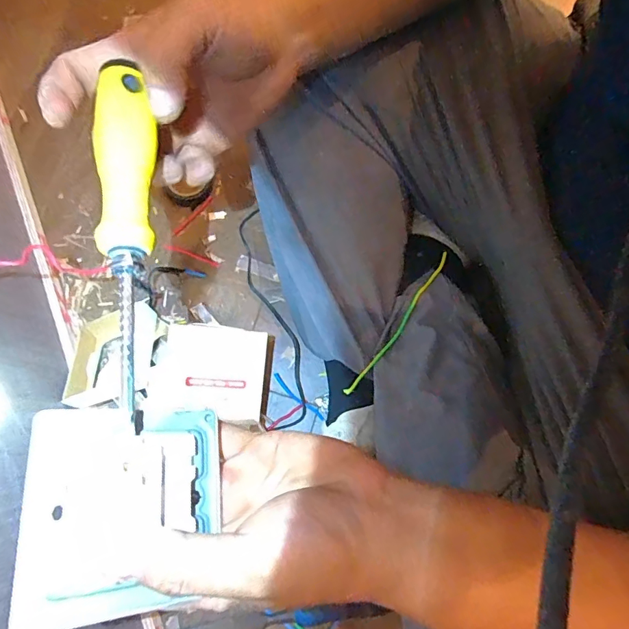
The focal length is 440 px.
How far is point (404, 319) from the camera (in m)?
0.435
